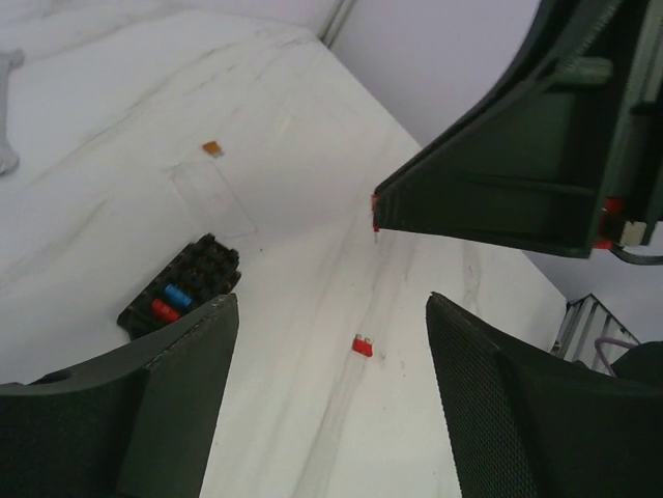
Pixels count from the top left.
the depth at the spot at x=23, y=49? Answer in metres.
From the lens, the spot at x=23, y=49 is about 0.390 m away.

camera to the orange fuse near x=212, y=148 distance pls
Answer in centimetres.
The z-distance from the camera to the orange fuse near x=212, y=148 is 44.1 cm.

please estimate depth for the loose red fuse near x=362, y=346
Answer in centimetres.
From where the picture was taken, the loose red fuse near x=362, y=346 is about 37.4 cm away.

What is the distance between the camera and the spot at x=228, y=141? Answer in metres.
The spot at x=228, y=141 lies at roughly 0.463 m from the camera.

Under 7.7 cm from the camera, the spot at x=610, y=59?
no

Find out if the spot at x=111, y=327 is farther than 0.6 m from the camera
no

